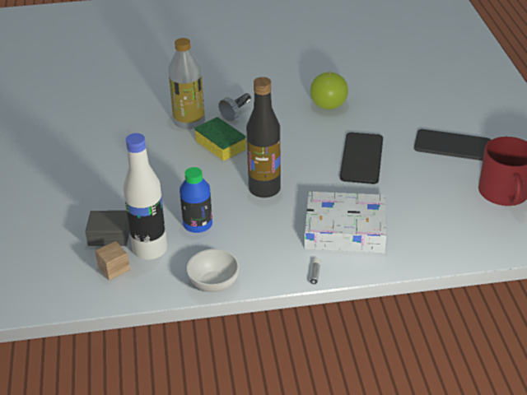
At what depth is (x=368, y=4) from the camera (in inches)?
86.74

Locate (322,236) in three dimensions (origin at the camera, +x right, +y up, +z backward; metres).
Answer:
(0.099, -0.066, -1.507)

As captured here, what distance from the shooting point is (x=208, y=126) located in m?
1.76

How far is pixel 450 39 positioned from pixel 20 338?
1.19 meters

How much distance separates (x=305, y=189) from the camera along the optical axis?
1654 mm

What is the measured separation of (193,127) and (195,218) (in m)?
0.32

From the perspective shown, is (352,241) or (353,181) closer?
(352,241)

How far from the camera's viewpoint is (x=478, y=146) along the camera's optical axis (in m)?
1.73

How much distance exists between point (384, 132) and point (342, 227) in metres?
0.35

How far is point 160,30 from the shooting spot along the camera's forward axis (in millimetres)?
2121

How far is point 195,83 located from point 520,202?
65.3 cm

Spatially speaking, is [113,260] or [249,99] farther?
[249,99]

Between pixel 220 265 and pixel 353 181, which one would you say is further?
pixel 353 181

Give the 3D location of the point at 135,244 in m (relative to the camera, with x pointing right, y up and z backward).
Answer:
(-0.215, -0.080, -1.505)

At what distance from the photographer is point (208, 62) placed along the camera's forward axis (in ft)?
6.58

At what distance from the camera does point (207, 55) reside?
2.03 meters

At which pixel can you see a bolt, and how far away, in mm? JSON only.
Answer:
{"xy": [233, 106], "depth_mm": 1797}

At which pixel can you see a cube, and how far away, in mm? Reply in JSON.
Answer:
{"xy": [112, 260], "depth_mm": 1460}

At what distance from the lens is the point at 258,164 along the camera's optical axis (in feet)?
5.22
